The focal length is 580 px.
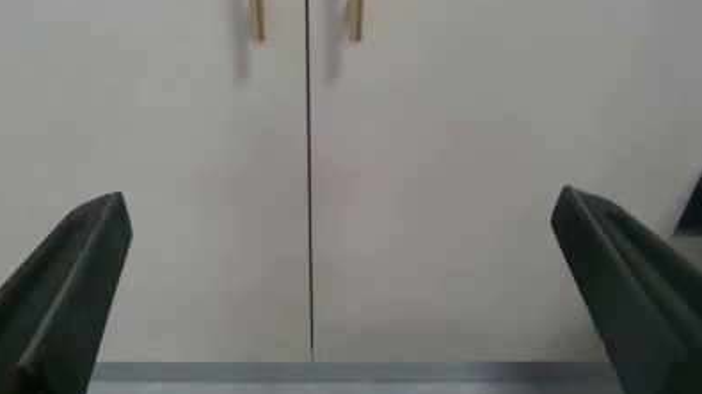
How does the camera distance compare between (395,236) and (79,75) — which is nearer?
(79,75)

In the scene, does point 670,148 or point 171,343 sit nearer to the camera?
point 670,148

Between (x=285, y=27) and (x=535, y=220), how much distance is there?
32.8 cm

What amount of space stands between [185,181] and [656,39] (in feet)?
1.455

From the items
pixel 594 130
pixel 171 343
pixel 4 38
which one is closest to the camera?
pixel 4 38

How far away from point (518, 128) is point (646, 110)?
0.116 metres

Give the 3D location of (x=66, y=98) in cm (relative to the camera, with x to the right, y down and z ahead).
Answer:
(-26.0, -9.0, 50.7)

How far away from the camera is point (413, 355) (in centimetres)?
73.0

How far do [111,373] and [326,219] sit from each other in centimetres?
44.0

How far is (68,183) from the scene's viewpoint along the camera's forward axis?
0.555m

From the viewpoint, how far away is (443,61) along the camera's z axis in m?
0.515

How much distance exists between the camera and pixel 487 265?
652 mm

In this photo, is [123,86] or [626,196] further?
[626,196]

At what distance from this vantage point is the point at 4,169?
1.775 feet

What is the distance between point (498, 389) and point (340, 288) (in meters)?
0.331

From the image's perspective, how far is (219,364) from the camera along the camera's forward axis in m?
0.798

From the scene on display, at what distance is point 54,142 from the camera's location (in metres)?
0.530

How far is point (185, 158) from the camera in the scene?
550mm

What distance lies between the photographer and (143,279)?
0.631 m

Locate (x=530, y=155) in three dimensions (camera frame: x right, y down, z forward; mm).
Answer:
(171, -39, 574)

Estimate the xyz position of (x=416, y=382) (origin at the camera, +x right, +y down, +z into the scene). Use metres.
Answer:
(0.094, 0.272, 0.829)

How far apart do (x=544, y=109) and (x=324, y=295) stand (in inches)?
12.13

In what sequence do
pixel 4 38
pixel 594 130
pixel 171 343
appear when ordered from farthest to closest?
pixel 171 343, pixel 594 130, pixel 4 38
